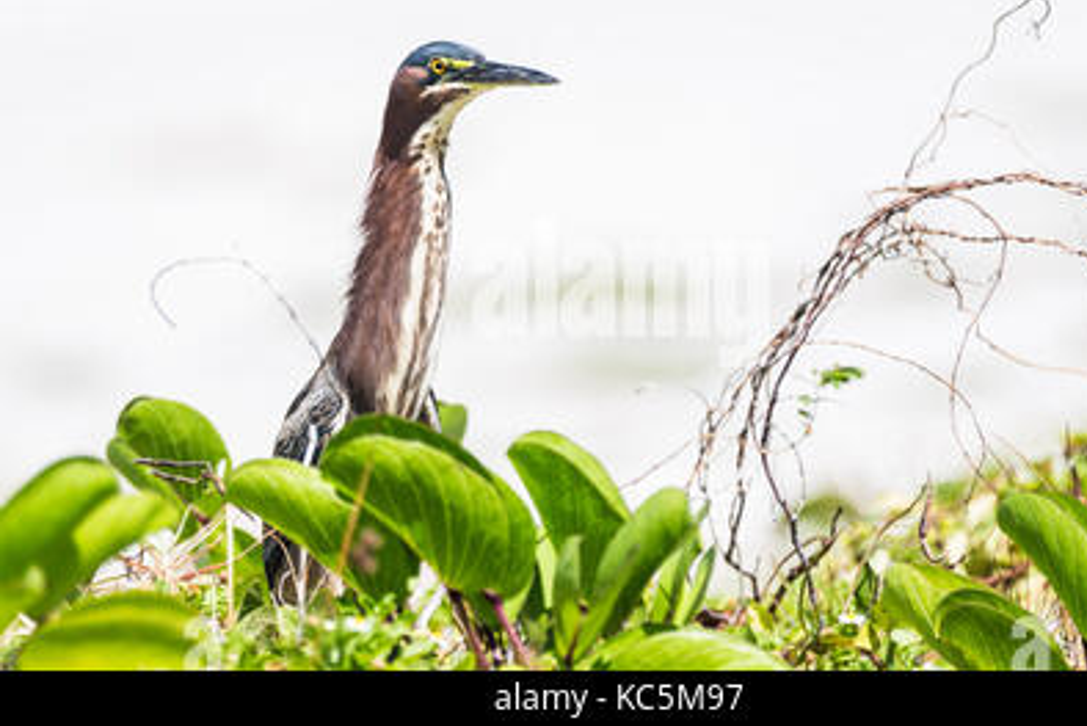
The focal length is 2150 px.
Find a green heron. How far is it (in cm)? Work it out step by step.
Location: (390, 280)
Opposite edges: (285, 600), (462, 48)
Size in pixels = √((462 - 285)² + (600 - 48)²) = 580 px
Actual size ≈ 35.7 cm
Distance from the camera = focal length · actual size / size in pixels = 2150 · 35.7 / 580 = 132.3 cm
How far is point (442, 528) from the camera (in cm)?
88.6
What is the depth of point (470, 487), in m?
0.874
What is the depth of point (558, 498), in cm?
91.9
